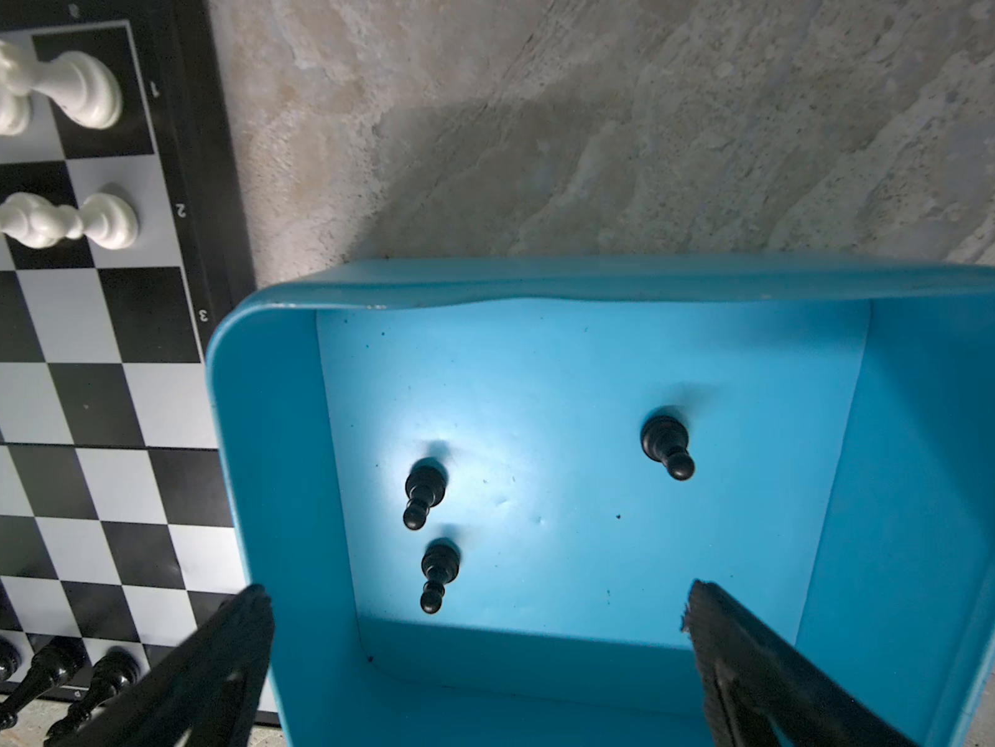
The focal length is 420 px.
Input: Were the black pawn near (666, 437) swapped with the small black plastic chessman near (114, 673), would the black pawn near (666, 437) move toward the right side of the frame?
Output: no
Input: To decrease the gap between the black pawn near (666, 437) and the small black plastic chessman near (114, 673) by moving only the black pawn near (666, 437), do I sweep it left or right in the image?
Output: left
Input: For a loop over y counting up from 0 in top-left-origin pixel coordinates, which is reached first, the black pawn near (666, 437) or the small white plastic chessmen near (56, 219)?
Output: the small white plastic chessmen
